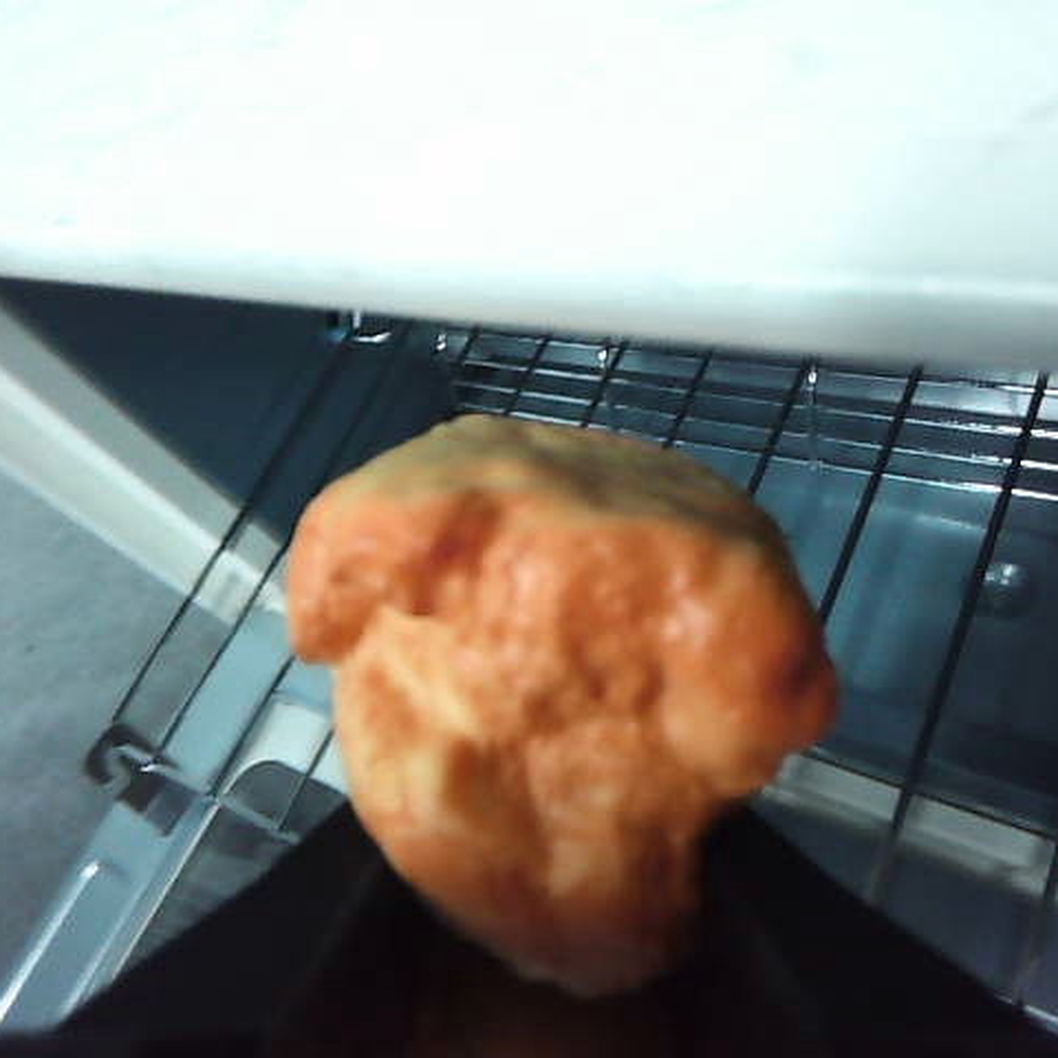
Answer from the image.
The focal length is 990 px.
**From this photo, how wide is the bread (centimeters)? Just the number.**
4.3

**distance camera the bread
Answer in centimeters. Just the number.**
7.8

